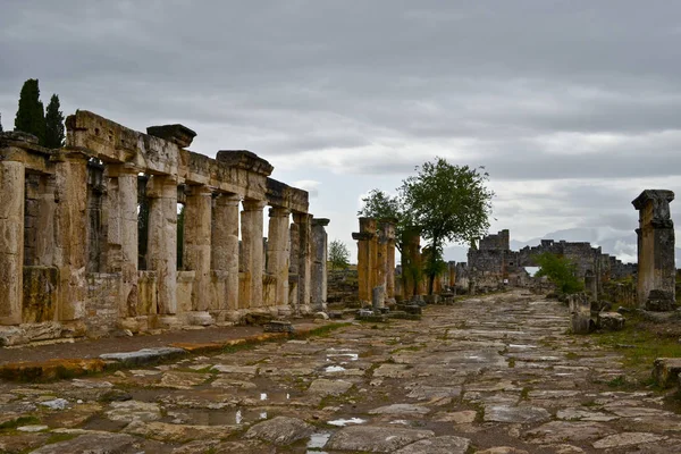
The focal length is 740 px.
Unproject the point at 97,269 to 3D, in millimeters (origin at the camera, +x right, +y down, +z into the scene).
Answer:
(-6776, 1185, 20734)

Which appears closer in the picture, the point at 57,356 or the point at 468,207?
the point at 57,356

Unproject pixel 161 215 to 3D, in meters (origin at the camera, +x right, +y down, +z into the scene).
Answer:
(-3.58, -0.24, 14.93)

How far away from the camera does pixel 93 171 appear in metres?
20.2

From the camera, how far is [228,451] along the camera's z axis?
523cm

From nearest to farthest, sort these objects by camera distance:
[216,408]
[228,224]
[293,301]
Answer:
1. [216,408]
2. [228,224]
3. [293,301]

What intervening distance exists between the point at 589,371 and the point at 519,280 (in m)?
61.7

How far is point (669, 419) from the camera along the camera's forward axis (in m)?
6.14

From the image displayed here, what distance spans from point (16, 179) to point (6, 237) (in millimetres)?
939

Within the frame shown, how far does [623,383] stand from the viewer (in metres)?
8.28

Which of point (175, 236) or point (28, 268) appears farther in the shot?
point (175, 236)

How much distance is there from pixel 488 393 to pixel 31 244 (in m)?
15.0

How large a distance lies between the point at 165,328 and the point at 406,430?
31.3 ft

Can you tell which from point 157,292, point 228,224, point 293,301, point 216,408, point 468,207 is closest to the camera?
point 216,408

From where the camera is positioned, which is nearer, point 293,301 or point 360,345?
point 360,345

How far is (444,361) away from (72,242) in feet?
20.3

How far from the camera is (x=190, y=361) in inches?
400

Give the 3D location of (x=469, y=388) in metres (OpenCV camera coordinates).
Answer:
(1.43, 1.79, 8.24)

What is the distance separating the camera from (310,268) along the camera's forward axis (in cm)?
2353

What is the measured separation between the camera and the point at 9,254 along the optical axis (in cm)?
1129

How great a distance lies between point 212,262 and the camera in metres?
17.8

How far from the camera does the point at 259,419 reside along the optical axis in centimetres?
635

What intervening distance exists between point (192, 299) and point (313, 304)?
7619 millimetres
